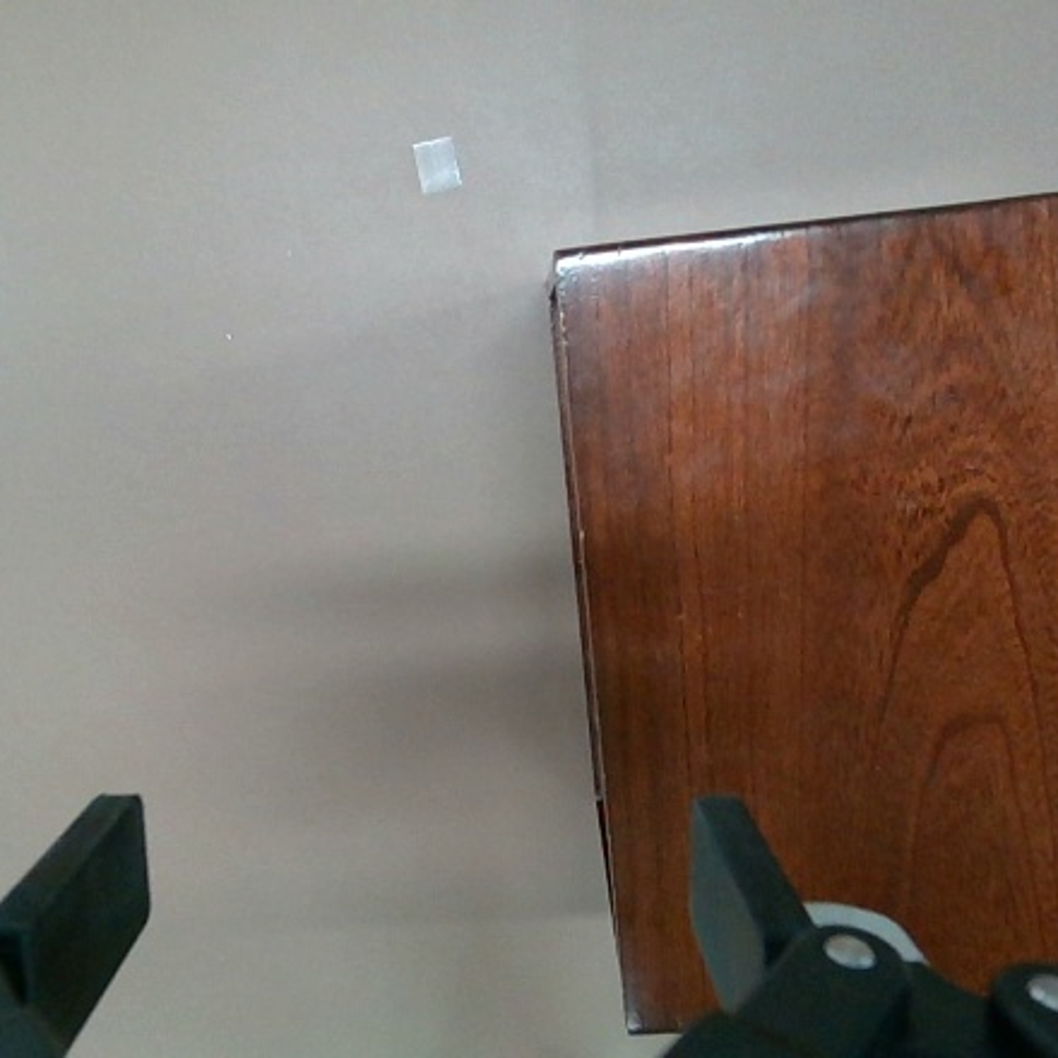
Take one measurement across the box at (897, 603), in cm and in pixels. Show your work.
Actual span: about 29.7 cm
Edge pixels: (881, 217), (912, 928)
Span in the image = sqrt((912 - 881)^2 + (928 - 217)^2) = 712 px
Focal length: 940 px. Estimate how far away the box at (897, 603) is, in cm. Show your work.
Distance from the camera = focal length * actual span / span in the image = 940 * 29.7 / 712 = 39.2 cm
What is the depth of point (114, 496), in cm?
61.1
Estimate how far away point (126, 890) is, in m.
0.146
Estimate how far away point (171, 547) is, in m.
0.614
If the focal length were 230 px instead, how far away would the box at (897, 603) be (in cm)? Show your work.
Distance from the camera = focal length * actual span / span in the image = 230 * 29.7 / 712 = 9.6 cm
